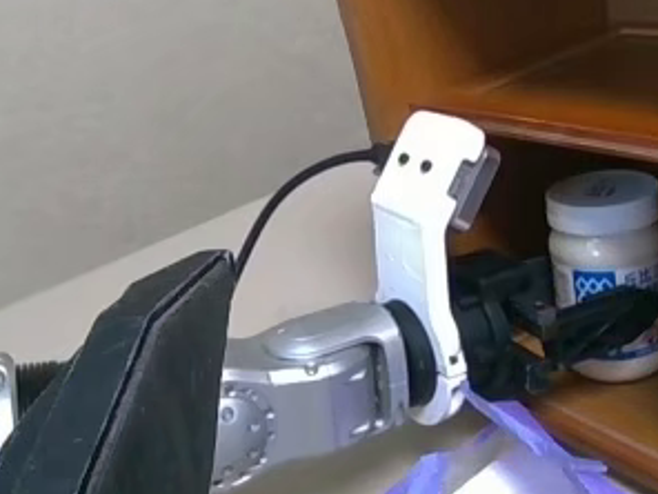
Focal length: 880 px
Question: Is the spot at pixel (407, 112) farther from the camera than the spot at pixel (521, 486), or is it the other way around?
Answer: spot at pixel (407, 112)

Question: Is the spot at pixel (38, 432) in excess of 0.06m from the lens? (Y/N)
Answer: Y

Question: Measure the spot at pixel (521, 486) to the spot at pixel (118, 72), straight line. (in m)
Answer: 0.711

